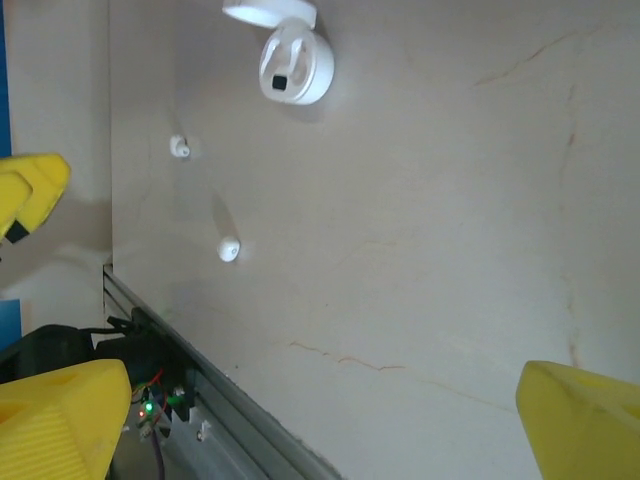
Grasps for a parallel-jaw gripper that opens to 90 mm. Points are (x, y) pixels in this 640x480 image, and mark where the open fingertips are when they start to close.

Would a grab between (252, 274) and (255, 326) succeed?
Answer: No

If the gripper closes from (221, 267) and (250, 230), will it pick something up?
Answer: Yes

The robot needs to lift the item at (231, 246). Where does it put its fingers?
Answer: [[232, 224], [235, 272]]

